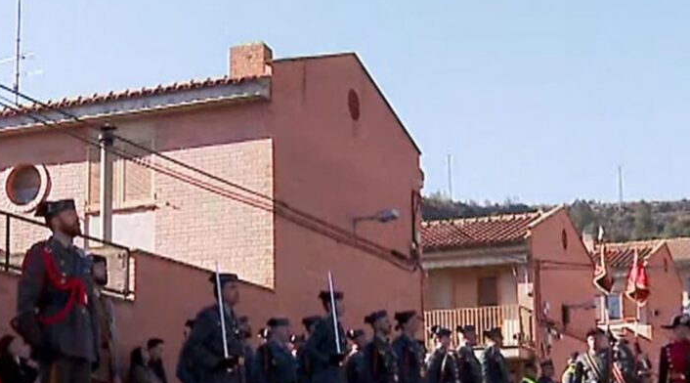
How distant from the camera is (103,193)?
25786 millimetres

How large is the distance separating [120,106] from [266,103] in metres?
2.80

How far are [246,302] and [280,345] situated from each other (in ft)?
26.3

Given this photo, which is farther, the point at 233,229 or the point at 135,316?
the point at 233,229

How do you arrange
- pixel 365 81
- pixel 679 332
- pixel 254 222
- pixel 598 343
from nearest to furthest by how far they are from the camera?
pixel 679 332, pixel 598 343, pixel 254 222, pixel 365 81

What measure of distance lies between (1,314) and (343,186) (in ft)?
44.0

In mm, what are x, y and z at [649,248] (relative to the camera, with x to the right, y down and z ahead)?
(12867, 2422, 62457)

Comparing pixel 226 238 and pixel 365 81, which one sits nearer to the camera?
pixel 226 238

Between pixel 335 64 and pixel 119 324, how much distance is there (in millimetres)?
12026

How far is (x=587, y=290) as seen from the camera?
48.8 metres

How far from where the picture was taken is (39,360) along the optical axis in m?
9.70

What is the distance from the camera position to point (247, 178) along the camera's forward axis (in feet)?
85.8

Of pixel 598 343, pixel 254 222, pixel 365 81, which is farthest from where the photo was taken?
pixel 365 81

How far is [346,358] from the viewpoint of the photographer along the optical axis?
52.1 feet

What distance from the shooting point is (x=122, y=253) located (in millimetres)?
19649

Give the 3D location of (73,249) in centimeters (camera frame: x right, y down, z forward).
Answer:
(-185, 40, 998)

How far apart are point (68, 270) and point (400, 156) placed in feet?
78.0

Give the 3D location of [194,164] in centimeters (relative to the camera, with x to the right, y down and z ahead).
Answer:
(-270, -48, 2647)

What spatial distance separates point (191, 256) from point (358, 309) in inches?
182

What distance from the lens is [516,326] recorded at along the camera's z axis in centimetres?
4145

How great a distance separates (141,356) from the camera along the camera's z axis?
59.0 ft

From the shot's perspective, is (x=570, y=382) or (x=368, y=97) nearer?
(x=570, y=382)

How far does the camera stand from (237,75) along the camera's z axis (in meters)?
26.9
